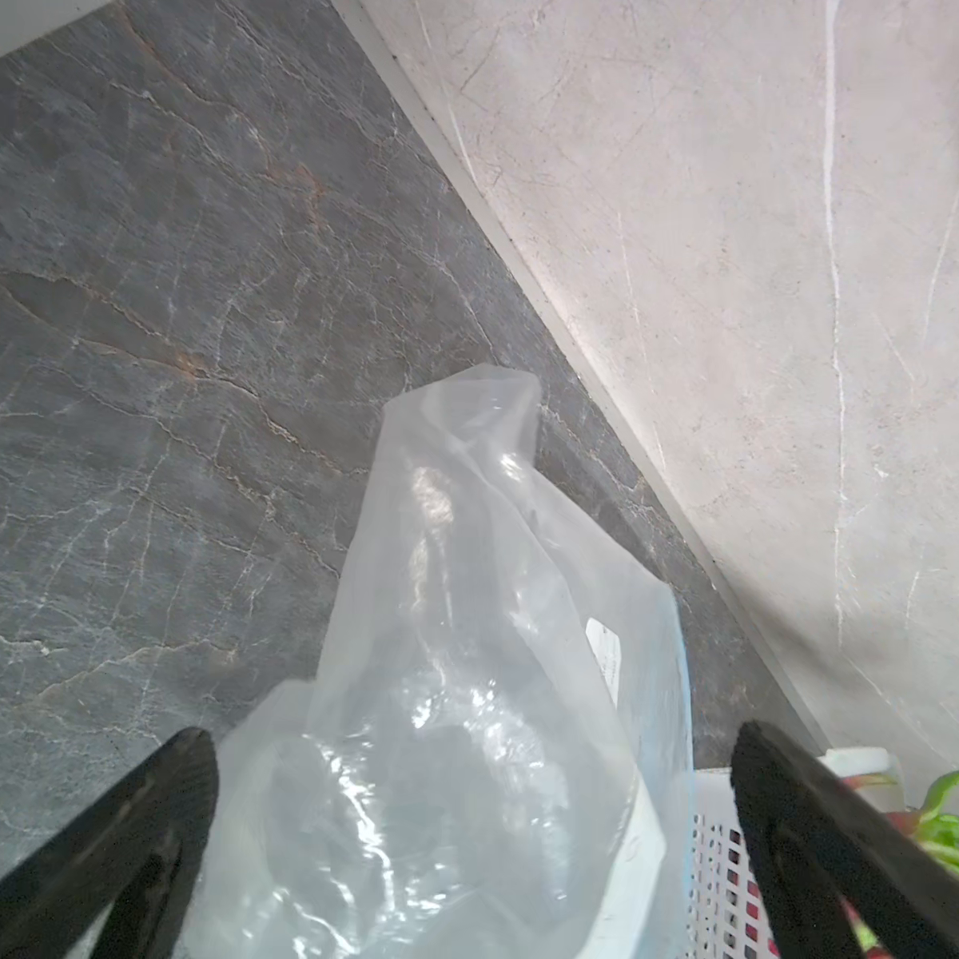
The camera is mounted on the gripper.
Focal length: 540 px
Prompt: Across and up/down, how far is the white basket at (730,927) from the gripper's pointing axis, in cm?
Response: Move the gripper 15.6 cm to the right and 30.1 cm down.

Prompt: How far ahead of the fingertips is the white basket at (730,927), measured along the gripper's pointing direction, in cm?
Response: Something like 10.9 cm.

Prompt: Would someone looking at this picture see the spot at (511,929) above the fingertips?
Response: No.

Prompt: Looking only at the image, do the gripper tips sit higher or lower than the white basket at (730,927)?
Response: In the image, the gripper tips appear higher than the white basket at (730,927).

